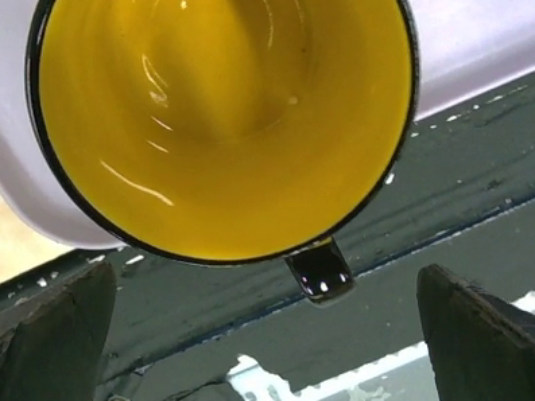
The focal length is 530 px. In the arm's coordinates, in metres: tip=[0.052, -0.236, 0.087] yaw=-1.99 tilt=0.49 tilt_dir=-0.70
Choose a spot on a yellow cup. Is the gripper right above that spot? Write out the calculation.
Yellow cup: at (221, 55)
Where the gripper would land: (241, 183)
Error right in the picture ~ -0.007 m
Error up in the picture ~ 0.054 m
Picture right, in the arm's axes = (cos(yaw), sin(yaw)) = (cos(-1.99), sin(-1.99)) = (-0.407, -0.913)
Picture up, in the arm's axes = (-sin(yaw), cos(yaw)) = (0.913, -0.407)
Move = error right * picture right + error up * picture up = -0.007 * (-0.407, -0.913) + 0.054 * (0.913, -0.407) = (0.052, -0.016) m
New position = tip + move = (0.052, -0.236) + (0.052, -0.016) = (0.104, -0.252) m
Length of the move = sqrt(0.052**2 + (-0.016)**2) = 0.054 m
Lined up (within 0.02 m)? 0.054 >= 0.02, so no
